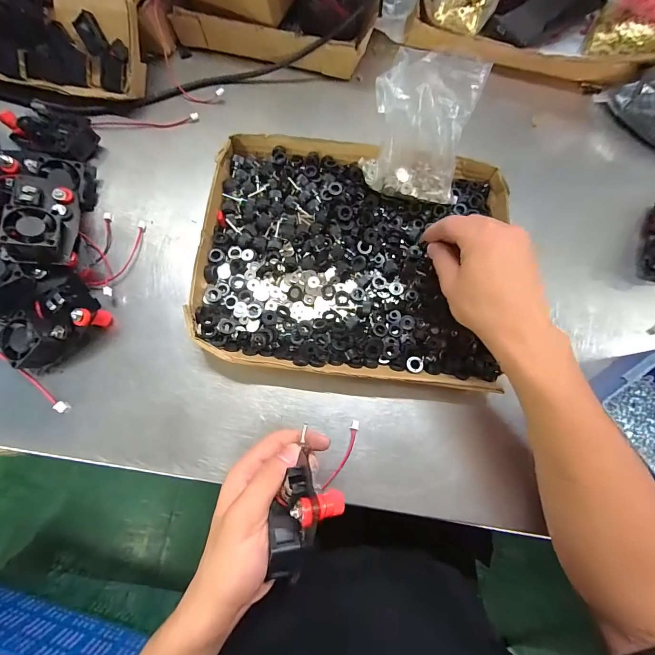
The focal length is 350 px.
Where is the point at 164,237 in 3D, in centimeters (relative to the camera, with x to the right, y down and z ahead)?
(-17.8, -9.8, 38.1)

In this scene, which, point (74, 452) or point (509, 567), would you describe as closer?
point (74, 452)

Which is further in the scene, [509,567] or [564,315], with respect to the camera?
[509,567]

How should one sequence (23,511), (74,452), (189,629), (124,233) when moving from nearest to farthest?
1. (189,629)
2. (74,452)
3. (124,233)
4. (23,511)

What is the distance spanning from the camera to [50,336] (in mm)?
318

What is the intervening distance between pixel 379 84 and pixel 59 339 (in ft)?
1.24

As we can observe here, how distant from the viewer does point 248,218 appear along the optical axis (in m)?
0.37

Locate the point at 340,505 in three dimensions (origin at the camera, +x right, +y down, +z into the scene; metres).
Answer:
(0.008, 0.117, 0.230)

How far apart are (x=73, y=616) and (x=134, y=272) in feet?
3.37

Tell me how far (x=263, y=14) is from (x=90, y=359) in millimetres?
426

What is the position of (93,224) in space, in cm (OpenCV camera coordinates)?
(-25.0, -11.0, 37.3)

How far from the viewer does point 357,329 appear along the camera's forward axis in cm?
35.1

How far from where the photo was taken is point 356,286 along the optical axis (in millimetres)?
369

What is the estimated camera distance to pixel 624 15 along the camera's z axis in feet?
1.44

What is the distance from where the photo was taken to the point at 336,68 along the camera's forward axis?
0.44m

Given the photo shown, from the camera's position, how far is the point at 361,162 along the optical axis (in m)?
0.40

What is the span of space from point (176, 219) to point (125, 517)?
3.317ft

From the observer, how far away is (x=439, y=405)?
35.6cm

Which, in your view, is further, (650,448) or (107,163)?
(107,163)

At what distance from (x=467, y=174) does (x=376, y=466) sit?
13.47 inches

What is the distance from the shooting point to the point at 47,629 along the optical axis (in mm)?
823

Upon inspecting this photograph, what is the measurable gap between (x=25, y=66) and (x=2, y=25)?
0.114ft

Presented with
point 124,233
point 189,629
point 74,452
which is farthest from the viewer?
point 124,233
